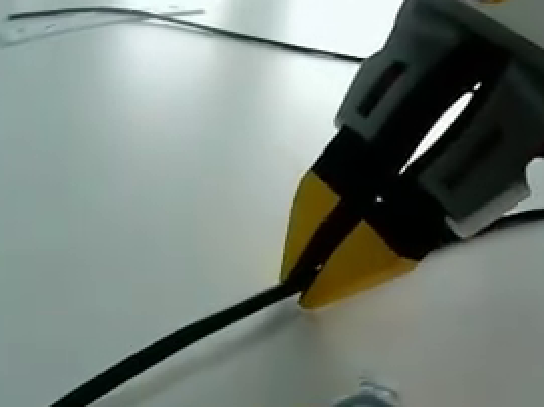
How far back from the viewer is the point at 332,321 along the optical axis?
17.4cm

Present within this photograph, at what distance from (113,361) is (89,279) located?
42mm

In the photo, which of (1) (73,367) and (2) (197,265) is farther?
(2) (197,265)

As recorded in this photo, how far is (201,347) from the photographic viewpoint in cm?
15.4

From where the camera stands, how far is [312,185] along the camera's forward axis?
0.168 m

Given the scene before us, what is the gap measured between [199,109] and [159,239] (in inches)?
5.71

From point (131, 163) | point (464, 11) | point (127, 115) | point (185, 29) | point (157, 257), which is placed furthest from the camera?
point (185, 29)

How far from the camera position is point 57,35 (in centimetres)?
41.9

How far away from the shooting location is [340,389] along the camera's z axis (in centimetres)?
14.7

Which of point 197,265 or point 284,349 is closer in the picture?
point 284,349

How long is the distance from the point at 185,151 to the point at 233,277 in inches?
4.23

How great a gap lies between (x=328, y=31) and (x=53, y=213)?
0.528m

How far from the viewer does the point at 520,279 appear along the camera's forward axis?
0.215 meters

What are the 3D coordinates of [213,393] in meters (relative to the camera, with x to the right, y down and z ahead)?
(-0.023, 0.066, 0.139)

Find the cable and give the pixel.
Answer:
(147,365)

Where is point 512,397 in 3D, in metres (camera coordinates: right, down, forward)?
(0.101, 0.085, 0.148)

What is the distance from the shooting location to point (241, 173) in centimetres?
25.3

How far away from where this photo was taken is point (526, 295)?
0.204m
